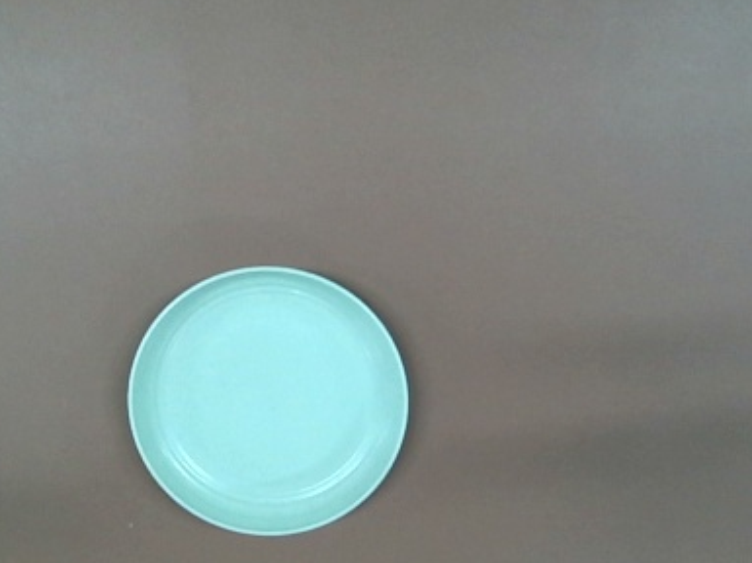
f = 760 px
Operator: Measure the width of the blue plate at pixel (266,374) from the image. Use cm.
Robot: 19.8cm
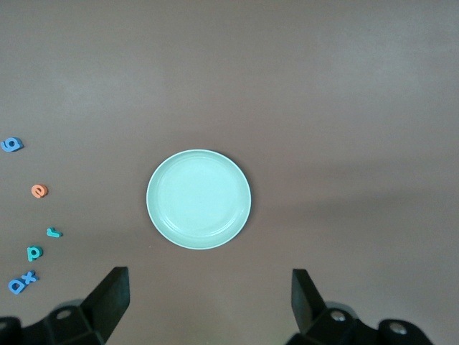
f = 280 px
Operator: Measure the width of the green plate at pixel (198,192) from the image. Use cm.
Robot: 19.8cm
